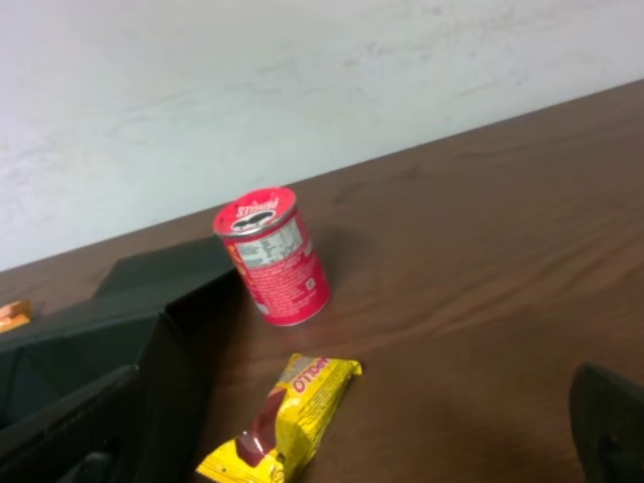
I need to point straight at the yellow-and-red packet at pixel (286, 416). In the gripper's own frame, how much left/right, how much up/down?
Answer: 0.042 metres to the left, then 0.142 metres down
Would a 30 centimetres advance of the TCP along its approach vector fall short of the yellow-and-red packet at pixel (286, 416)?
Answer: no
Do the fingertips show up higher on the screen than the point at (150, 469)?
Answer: yes
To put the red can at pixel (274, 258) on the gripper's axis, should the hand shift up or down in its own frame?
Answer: down
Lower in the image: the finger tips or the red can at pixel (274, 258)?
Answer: the finger tips
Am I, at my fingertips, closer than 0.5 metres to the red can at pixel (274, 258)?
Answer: yes
